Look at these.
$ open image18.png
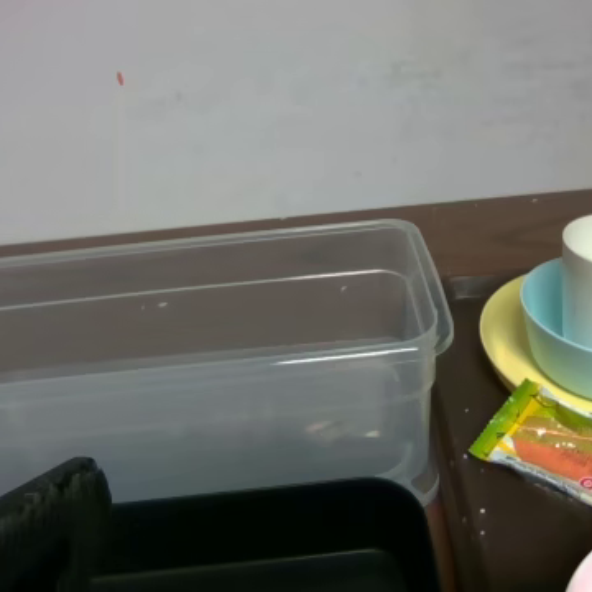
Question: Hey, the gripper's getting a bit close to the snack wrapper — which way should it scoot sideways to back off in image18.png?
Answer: left

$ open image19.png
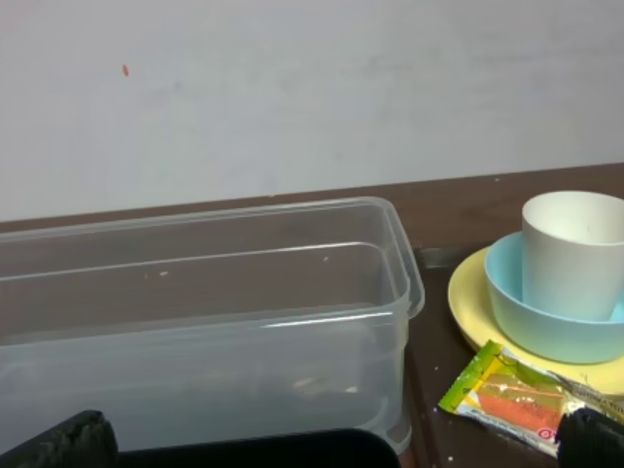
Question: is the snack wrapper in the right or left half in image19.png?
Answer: right

